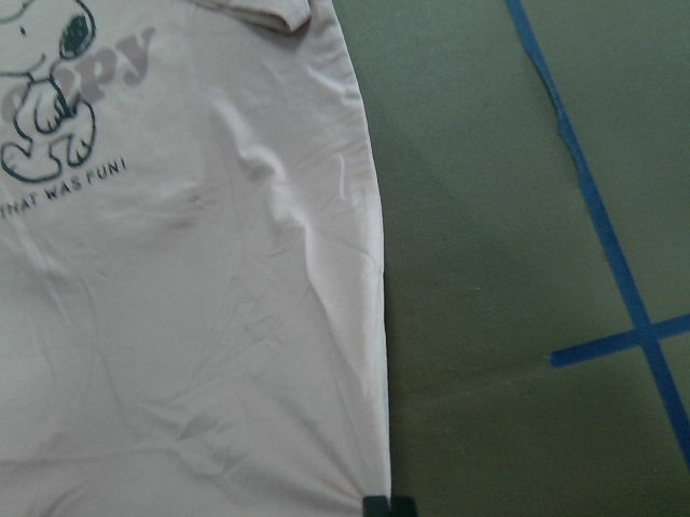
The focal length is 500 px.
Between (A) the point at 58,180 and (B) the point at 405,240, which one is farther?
(A) the point at 58,180

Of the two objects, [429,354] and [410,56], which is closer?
[429,354]

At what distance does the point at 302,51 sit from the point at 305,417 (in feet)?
0.865

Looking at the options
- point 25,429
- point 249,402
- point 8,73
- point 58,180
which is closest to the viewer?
point 249,402

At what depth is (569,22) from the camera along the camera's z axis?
1.186 ft

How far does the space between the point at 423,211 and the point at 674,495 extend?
9.17 inches

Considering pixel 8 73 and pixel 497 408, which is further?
pixel 8 73

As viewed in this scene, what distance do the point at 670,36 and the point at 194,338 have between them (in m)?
0.391

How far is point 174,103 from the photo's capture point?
0.382 metres

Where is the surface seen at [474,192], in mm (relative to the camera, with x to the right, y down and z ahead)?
(91, -46, 353)

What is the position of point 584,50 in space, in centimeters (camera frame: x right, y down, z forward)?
(17.0, -14.8, 35.6)

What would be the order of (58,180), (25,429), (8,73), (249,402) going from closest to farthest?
1. (249,402)
2. (25,429)
3. (58,180)
4. (8,73)

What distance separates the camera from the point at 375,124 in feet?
1.219

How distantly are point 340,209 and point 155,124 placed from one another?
6.36 inches

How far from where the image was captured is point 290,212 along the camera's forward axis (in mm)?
345

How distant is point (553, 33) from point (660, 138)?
0.106 m

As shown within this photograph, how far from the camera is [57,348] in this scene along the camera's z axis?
35.9cm

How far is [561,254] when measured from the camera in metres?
0.335

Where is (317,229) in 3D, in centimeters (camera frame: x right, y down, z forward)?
(-2.0, -1.8, 34.2)

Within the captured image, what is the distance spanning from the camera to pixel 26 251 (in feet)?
1.234

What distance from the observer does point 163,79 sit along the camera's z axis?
387 mm

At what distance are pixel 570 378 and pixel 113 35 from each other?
1.400 ft

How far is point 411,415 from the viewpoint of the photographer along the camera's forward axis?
0.332 metres
